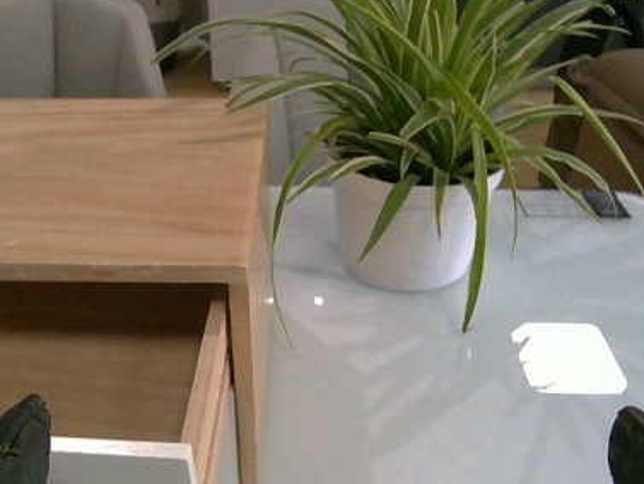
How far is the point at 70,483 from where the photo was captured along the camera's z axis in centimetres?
27.8

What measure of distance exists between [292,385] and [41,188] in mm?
276

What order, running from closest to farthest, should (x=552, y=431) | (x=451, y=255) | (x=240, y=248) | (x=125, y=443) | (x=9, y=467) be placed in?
(x=9, y=467) < (x=125, y=443) < (x=240, y=248) < (x=552, y=431) < (x=451, y=255)

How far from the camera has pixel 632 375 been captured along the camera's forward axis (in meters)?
0.629

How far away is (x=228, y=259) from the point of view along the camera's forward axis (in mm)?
371

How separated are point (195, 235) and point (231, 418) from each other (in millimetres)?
122

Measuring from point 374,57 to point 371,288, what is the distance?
24.1 cm

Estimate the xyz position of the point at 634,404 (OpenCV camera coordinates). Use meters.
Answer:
(0.269, 0.140, 0.598)

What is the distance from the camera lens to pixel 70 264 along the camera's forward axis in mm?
363

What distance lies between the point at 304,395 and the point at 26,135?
31.3cm

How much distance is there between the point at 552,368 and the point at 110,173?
42.7 centimetres

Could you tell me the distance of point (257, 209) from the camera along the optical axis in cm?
43.5

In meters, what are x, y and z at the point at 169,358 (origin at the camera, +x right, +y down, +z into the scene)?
(-0.096, 0.073, 0.420)

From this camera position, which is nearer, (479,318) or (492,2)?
(492,2)

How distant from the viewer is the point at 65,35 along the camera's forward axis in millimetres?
1182

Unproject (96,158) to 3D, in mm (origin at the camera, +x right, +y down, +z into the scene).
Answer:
(-164, -61, 487)

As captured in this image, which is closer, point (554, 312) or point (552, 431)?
point (552, 431)

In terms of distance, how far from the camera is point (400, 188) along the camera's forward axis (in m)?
0.595

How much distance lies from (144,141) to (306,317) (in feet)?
0.839

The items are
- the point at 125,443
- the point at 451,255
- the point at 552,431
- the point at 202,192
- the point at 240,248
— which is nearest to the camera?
the point at 125,443

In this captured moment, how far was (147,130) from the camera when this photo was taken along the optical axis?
1.755ft

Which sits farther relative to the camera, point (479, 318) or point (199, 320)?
point (479, 318)

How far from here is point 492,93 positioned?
0.651m
